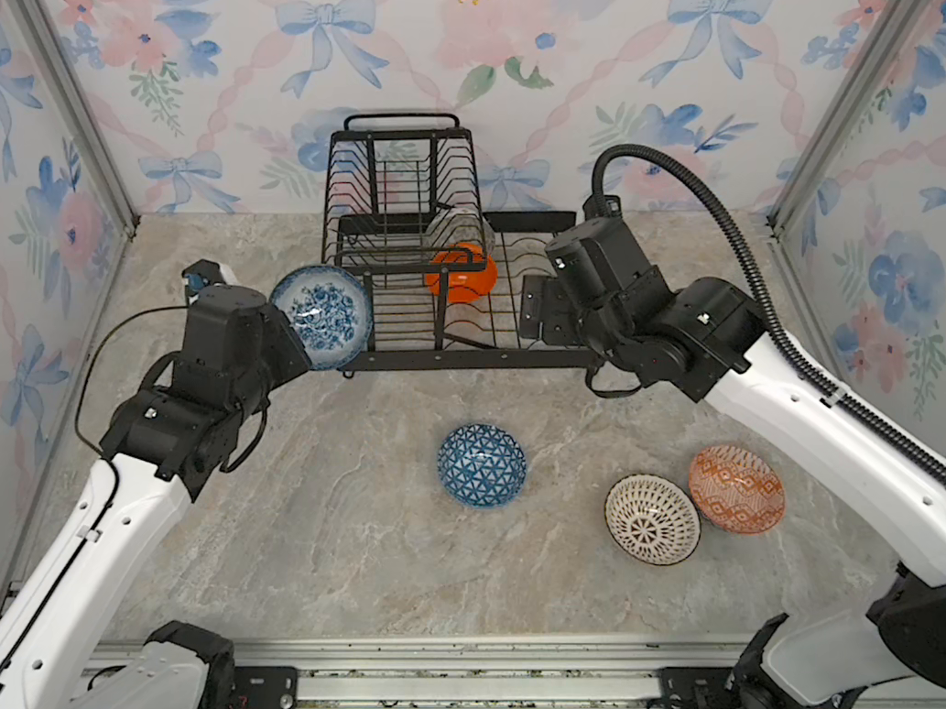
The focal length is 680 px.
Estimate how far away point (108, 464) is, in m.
0.491
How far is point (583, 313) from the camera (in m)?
0.621
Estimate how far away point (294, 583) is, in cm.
84.2
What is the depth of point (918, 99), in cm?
93.0
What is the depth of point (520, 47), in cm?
101.5
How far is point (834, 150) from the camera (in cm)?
109.7
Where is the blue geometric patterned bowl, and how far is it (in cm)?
(483, 466), 92.2 cm
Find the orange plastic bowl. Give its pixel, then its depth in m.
(464, 287), 1.090 m
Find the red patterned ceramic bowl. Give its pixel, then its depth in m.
(733, 489), 0.902 m
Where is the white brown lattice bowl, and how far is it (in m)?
(655, 520), 0.872 m
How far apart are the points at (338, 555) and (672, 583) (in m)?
0.414
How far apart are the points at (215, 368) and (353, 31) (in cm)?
62.3
